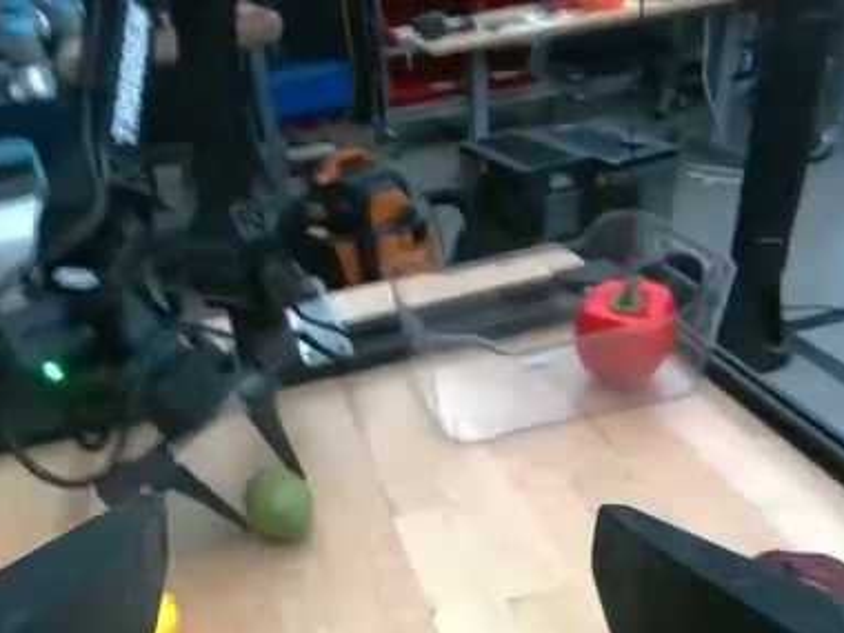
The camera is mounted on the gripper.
Prompt: What's the fingertip-to-target distance if the target is the green lime?
Response: 414 millimeters away.

